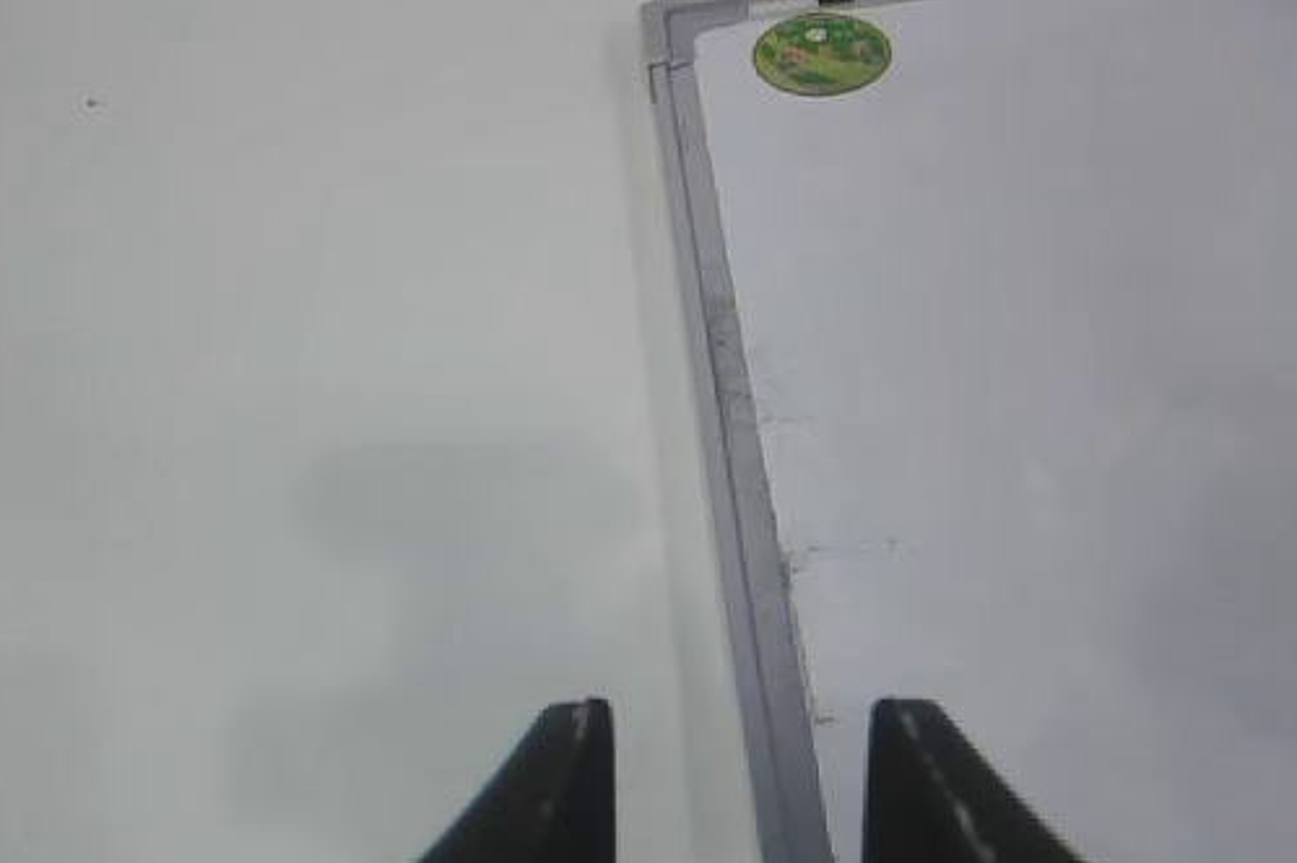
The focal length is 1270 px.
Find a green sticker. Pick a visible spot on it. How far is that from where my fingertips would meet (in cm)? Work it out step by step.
Where the fingertips would meet: pixel (745, 833), depth: about 12.0 cm
Green sticker: pixel (822, 53), depth: about 51.4 cm
Ahead = object depth - fingertip depth = 51.4 - 12.0 = 39.4 cm
Right of the fingertips: about 4.0 cm
Down from the fingertips: about -19.7 cm
Distance = sqrt(ahead^2 + right^2 + down^2) = sqrt(39.4^2 + 4.0^2 + (-19.7)^2) = 44.2 cm
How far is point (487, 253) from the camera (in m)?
0.45
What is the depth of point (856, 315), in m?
0.42
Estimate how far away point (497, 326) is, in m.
0.43
